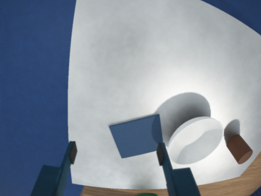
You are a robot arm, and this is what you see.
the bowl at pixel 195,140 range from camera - 11.3 in.
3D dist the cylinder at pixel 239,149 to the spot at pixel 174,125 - 7.3 in.
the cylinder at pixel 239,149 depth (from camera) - 10.7 in.
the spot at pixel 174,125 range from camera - 10.4 in.
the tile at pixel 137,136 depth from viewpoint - 10.4 in.
